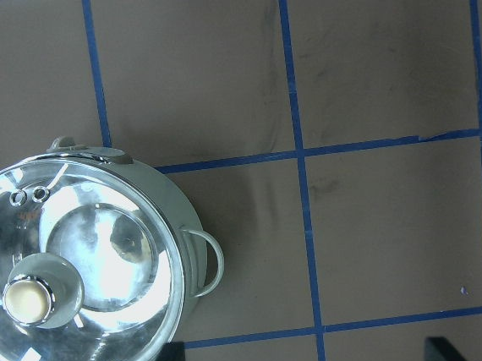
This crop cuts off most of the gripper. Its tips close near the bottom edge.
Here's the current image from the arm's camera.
Which way, and how far, should the hand shift sideways to be centered on the lid at column 93, row 282?
A. right: 206 millimetres
B. left: 206 millimetres
B.
How far is it, along the gripper's heading, from the fingertips to the lid at column 93, row 282?
A. 258 millimetres
B. 138 millimetres
C. 74 millimetres
D. 40 millimetres
A.
